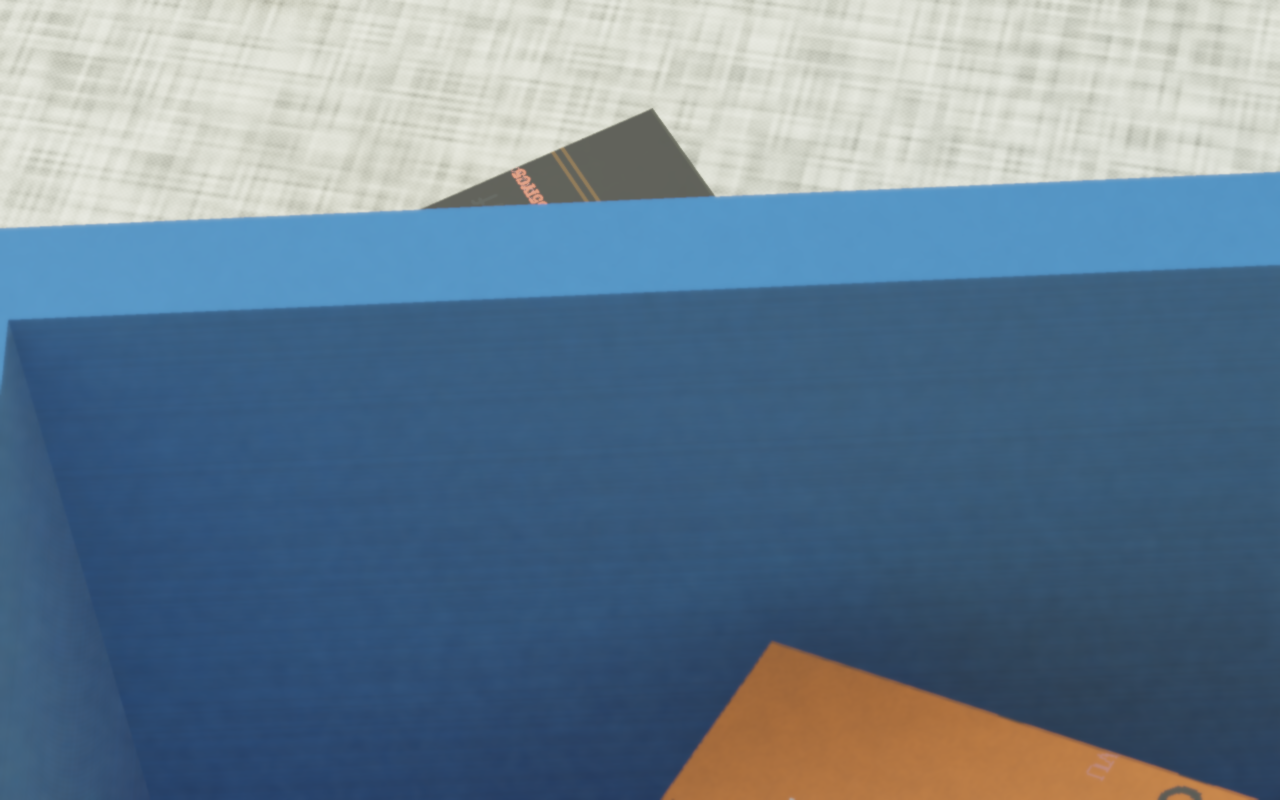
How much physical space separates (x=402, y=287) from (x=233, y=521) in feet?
0.15

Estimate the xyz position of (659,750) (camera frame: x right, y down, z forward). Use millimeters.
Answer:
(2, 43, 486)

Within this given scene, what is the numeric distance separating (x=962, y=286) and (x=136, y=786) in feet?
0.44

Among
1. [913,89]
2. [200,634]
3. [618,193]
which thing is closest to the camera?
[200,634]

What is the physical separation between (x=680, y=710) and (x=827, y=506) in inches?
1.80

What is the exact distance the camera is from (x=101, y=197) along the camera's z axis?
647 mm

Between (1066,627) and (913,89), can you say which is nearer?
(1066,627)

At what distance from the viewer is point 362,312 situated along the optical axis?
0.41 m

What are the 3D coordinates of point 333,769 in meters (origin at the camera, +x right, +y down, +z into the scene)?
(-0.038, 0.046, 0.488)

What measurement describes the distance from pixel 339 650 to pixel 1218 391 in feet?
0.36

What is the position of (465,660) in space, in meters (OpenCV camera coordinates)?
(-0.021, 0.031, 0.469)

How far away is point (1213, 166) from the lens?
638 mm

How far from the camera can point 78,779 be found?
0.44 m

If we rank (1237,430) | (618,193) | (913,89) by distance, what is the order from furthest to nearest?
(913,89) > (618,193) > (1237,430)

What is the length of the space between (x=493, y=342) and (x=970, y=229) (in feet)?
0.17

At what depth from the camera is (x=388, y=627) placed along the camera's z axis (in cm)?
46.3

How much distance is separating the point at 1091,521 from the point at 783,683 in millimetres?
40

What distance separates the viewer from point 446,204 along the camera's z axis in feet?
1.98

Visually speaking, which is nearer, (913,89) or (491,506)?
(491,506)

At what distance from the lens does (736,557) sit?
1.483ft

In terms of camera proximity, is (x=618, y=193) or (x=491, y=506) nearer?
(x=491, y=506)

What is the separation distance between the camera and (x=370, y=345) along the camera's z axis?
41.9 centimetres

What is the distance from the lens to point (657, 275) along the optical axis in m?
0.41
